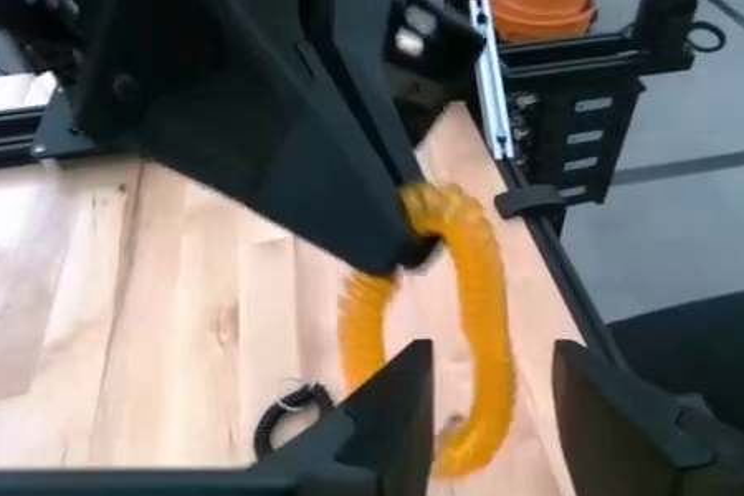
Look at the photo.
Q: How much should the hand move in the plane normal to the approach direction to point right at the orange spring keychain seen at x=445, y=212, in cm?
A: left: 1.1 centimeters, then up: 3.1 centimeters
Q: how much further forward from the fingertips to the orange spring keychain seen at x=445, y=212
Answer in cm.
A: roughly 0.5 centimeters
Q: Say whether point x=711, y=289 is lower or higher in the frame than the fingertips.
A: higher
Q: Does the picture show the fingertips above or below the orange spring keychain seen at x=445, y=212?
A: below
